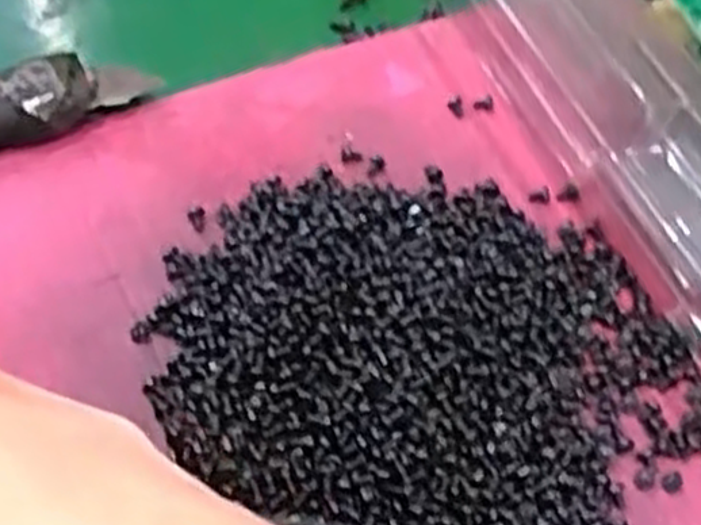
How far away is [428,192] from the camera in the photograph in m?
0.31

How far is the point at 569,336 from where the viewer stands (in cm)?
28.3

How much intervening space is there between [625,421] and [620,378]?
0.01m

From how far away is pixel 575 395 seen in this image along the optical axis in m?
0.27

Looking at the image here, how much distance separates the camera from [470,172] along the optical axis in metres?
0.32

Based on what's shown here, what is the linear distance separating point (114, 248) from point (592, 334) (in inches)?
5.25

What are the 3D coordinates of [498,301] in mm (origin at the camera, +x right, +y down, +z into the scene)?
(40, 10, 283)

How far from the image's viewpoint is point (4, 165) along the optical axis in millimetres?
305

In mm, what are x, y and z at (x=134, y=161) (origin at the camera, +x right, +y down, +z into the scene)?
(-63, -29, 309)

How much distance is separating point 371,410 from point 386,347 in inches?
0.69

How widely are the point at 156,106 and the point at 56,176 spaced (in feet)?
0.12

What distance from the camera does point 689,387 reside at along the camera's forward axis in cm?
28.0

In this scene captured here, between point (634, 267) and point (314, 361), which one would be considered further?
point (634, 267)

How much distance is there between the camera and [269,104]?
325mm

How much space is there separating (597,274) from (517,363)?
0.136ft

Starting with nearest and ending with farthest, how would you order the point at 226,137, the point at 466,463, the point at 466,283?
1. the point at 466,463
2. the point at 466,283
3. the point at 226,137

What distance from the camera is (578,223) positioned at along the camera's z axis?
1.005 feet

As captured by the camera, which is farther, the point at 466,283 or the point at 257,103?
the point at 257,103

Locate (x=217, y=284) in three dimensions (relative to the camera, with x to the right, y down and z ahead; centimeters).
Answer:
(-3.5, 0.6, 28.2)

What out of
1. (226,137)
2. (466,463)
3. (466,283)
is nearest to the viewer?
(466,463)

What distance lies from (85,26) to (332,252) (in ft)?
0.44

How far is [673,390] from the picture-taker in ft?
0.92

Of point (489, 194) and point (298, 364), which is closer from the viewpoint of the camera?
point (298, 364)
